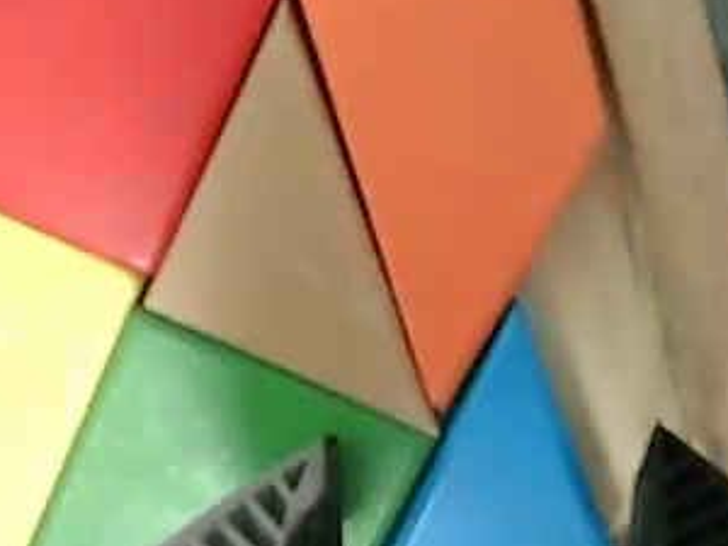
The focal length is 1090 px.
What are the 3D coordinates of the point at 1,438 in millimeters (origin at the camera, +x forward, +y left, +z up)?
(131, 42, -19)

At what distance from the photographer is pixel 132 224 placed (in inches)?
4.80

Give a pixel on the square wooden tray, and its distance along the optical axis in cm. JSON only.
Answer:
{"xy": [712, 270], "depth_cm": 11.6}

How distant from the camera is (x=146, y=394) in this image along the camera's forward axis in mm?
126

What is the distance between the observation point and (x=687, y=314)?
4.65 inches

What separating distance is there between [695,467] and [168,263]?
2.39 inches

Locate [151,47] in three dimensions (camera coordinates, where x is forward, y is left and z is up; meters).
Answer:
(0.117, 0.022, 0.023)

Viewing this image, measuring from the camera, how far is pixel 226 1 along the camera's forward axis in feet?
0.375

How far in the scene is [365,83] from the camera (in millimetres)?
113

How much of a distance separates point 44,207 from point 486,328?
0.163ft

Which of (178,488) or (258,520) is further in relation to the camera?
(178,488)

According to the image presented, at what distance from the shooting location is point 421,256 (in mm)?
118

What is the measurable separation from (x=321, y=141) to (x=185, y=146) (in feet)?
0.048

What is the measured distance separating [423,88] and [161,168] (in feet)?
0.097

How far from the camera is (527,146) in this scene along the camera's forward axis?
11.3cm

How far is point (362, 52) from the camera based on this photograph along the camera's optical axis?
112mm
